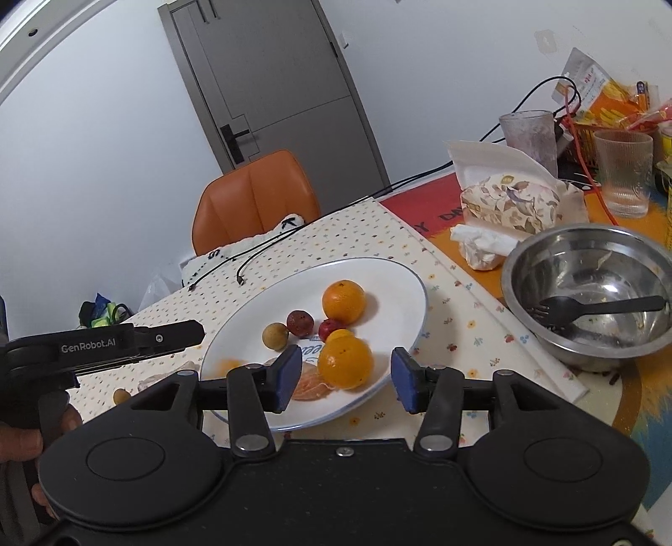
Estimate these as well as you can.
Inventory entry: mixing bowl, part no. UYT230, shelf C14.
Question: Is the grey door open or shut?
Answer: The grey door is shut.

Question: Measure the steel bowl at x=588, y=336 to the spot at pixel x=120, y=433, straight line. (in inches) Round it. Digits only.
Answer: 10

Question: Please compare the white plate at x=391, y=290 and the peeled pomelo segment at x=311, y=384 and say which is nearer to the camera.
Answer: peeled pomelo segment

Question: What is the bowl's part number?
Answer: The bowl's part number is UYT230.

Question: distance camera the spot at x=508, y=202
(in inches) Round it. Digits only.
Answer: 11

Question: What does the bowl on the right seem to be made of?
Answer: Shiny metal, likely stainless steel

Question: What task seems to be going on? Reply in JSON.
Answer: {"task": "handling fruit on a plate with grippers"}

